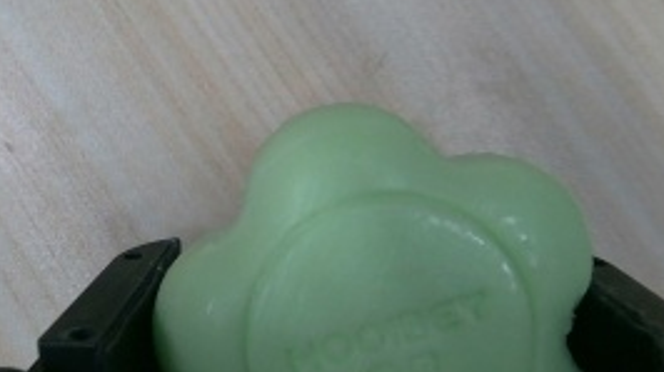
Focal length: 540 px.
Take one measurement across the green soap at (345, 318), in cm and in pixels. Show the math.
True size ≈ 5.7 cm
Edges: (156, 318), (570, 318)
Apparent size = 570 - 156 = 414 px
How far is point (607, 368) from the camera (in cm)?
7.3
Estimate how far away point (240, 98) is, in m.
0.106
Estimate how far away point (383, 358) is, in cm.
6.6
